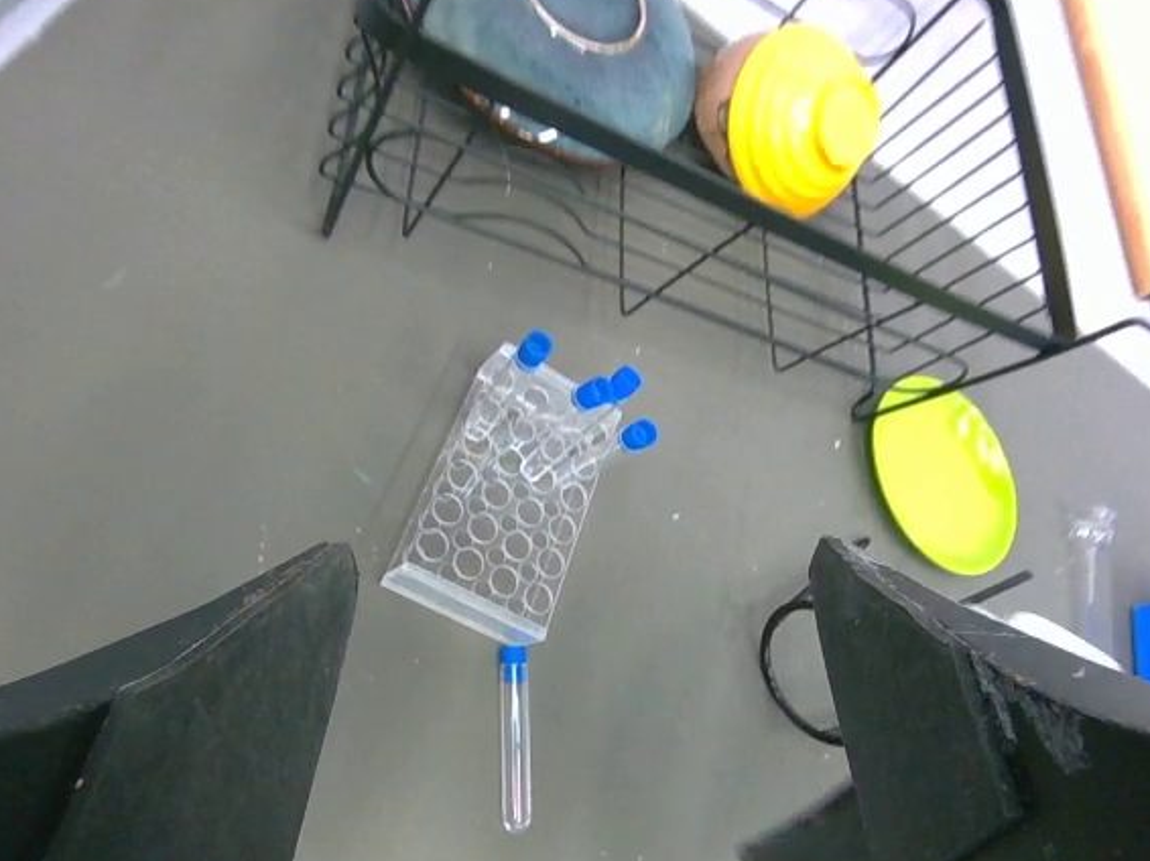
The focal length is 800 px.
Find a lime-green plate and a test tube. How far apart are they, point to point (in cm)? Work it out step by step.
Lime-green plate: at (945, 482), depth ~ 59.4 cm
Test tube: at (513, 658), depth ~ 38.7 cm
Gap in the image plane ~ 31.9 cm
Depth gap = 59.4 - 38.7 = 20.7 cm
Total distance = sqrt(gap in the image plane**2 + depth gap**2) = sqrt(31.9**2 + 20.7**2) = 38.0 cm
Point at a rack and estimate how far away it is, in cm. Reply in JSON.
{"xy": [941, 61], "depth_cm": 61.1}
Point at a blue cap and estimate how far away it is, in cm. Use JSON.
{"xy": [535, 346], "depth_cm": 35.4}
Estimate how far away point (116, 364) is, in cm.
34.8
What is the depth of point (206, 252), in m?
0.38
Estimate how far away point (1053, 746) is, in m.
0.07
